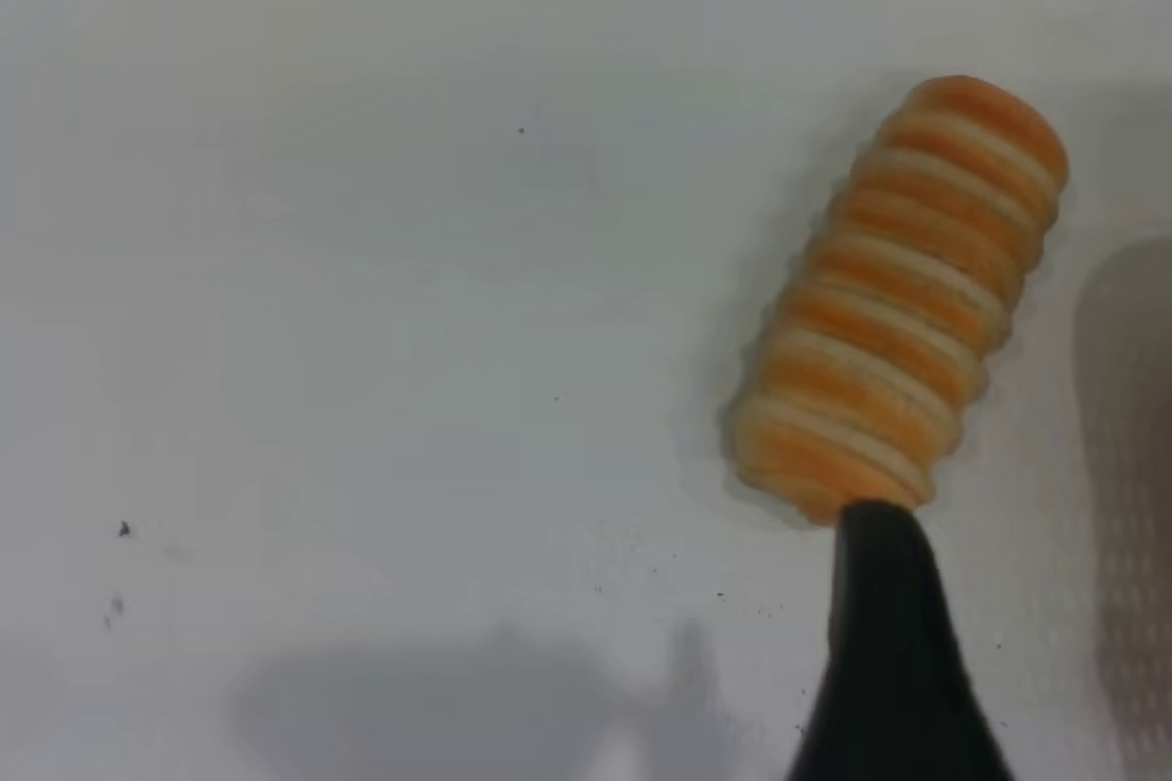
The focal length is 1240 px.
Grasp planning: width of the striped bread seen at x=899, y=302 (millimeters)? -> 54 mm
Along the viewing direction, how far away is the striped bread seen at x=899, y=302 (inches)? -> 12.2 in
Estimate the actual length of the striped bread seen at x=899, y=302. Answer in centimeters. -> 11.8 cm
